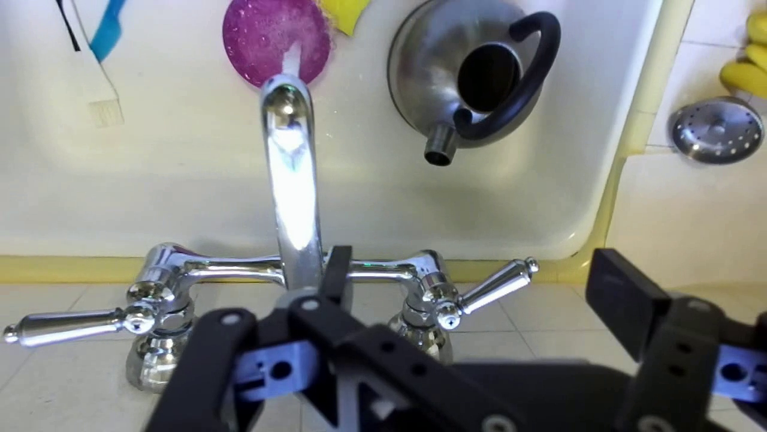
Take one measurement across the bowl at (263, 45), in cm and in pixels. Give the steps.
Physical size ≈ 12.7 cm
Edges: (223, 44), (331, 44)
Size in pixels = 331 - 223 = 108 px
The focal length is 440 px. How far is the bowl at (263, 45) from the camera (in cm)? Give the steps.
Depth = focal length · physical size / size in pixels = 440 · 12.7 / 108 = 51.7 cm
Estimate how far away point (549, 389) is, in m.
0.088
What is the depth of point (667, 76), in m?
0.474
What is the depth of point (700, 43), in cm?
46.2
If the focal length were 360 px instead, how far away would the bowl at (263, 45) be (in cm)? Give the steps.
Depth = focal length · physical size / size in pixels = 360 · 12.7 / 108 = 42.3 cm
